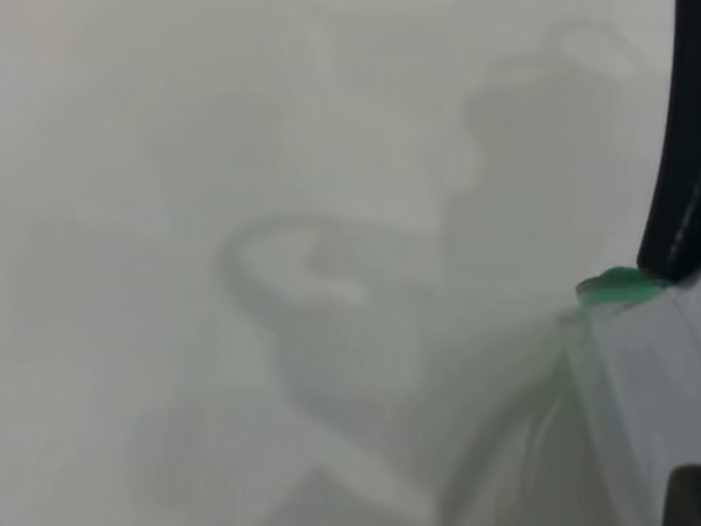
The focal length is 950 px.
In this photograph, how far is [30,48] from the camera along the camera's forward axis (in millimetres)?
340

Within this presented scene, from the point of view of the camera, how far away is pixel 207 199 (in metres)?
0.30

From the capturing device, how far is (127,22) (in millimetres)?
355

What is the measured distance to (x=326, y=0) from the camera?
0.37 metres

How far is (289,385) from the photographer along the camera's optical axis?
259mm

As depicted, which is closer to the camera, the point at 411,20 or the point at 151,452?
the point at 151,452

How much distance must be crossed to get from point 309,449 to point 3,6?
0.682 ft

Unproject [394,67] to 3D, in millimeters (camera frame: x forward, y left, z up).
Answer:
(350, -16, 71)

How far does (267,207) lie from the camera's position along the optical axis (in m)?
0.31

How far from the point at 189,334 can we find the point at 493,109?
13.9 cm

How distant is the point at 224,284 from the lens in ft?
0.92

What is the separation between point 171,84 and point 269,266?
89mm

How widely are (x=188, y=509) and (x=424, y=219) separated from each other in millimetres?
125

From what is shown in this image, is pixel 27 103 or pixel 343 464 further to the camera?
pixel 27 103

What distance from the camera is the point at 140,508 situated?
22.7 centimetres

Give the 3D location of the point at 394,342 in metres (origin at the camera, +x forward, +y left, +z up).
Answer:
(0.273, -0.013, -0.023)

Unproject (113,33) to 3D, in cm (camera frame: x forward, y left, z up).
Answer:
(35.1, 8.4, 8.2)

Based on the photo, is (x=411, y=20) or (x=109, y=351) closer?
(x=109, y=351)

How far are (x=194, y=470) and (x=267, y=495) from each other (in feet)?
0.06

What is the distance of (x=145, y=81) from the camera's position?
0.34 meters

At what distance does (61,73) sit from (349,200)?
11.0cm
